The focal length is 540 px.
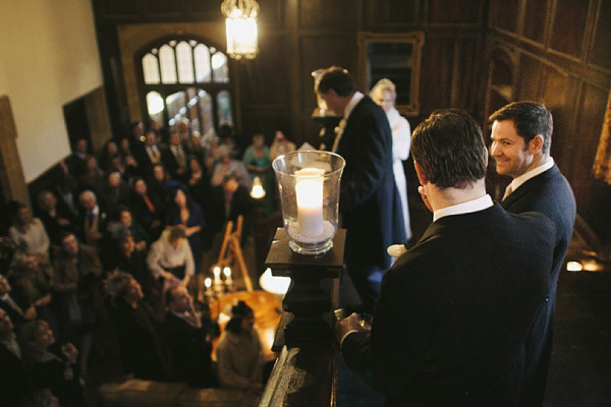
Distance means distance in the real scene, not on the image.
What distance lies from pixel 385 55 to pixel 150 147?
3.48 meters

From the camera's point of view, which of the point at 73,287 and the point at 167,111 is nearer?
the point at 73,287

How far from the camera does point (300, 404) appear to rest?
1.36 metres

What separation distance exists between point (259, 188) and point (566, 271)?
3.23 metres

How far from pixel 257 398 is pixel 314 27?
5537mm

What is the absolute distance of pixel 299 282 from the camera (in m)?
1.55

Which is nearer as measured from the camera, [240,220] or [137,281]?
[137,281]

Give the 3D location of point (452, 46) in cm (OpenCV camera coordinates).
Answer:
(189, -202, 689)

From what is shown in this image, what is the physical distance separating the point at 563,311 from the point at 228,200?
366cm

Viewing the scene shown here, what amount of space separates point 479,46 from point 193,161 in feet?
11.6

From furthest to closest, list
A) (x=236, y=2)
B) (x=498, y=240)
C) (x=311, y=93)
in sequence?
(x=311, y=93) > (x=236, y=2) > (x=498, y=240)

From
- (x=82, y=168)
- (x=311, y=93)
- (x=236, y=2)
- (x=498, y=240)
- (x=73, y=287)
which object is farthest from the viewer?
(x=311, y=93)

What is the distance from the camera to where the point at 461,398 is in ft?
4.25

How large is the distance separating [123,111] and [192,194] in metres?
3.15

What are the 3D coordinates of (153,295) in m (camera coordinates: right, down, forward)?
(-1.22, 0.74, 4.32)

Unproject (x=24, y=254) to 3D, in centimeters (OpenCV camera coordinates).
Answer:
(-234, 43, 448)

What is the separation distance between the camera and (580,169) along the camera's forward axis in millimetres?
2959

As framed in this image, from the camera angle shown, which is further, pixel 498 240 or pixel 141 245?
pixel 141 245

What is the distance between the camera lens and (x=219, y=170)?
645cm

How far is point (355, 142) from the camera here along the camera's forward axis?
2543 millimetres

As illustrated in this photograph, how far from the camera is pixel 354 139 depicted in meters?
2.55

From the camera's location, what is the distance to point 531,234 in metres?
1.23

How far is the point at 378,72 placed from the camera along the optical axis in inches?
299
